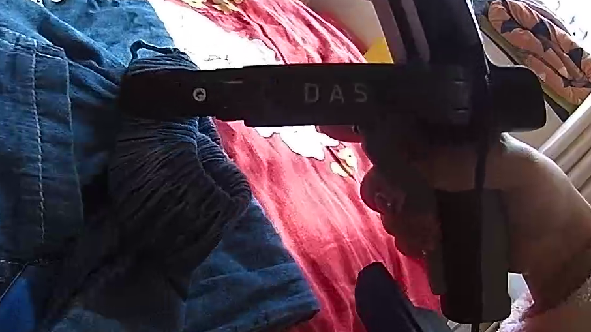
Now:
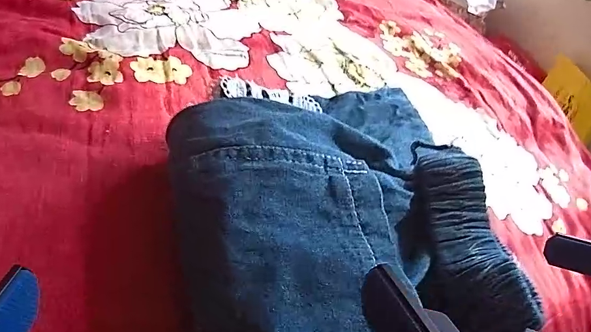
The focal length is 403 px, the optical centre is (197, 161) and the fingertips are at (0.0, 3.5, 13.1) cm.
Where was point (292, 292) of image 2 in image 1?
out of view
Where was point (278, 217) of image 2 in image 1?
out of view
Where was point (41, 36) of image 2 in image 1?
out of view
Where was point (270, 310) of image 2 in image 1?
out of view
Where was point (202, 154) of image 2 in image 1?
out of view
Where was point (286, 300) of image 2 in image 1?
out of view
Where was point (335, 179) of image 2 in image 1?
[20, 57]
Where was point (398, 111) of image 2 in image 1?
[137, 19]
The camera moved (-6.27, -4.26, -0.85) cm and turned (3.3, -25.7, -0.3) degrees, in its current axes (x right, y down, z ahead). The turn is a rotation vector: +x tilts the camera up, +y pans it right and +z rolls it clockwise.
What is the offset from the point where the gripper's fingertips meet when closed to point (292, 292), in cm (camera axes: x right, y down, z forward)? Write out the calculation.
Match in image 1: out of view, so can't triangulate
Estimated depth ≈ 12.9 cm
Right of the camera ≈ 3.2 cm
Down from the camera ≈ 4.5 cm
Offset = (right, down, depth) - fingertips = (3.2, 4.5, 12.9) - (0.0, 3.5, 13.1) = (3.2, 1.0, -0.2) cm
If I closed now, would that point be between the fingertips? maybe
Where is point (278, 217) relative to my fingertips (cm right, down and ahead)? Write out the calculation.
Match in image 1: out of view, so can't triangulate
Estimated depth ≈ 14.9 cm
Right of the camera = (x - centre x) * depth / focal length = (278 - 197) * 14.9 / 403 = 3.0 cm
Down from the camera = (y - centre y) * depth / focal length = (217 - 161) * 14.9 / 403 = 2.1 cm
Offset = (right, down, depth) - fingertips = (3.0, 2.1, 14.9) - (0.0, 3.5, 13.1) = (3.0, -1.4, 1.8) cm
If I closed now, would that point be between the fingertips? no
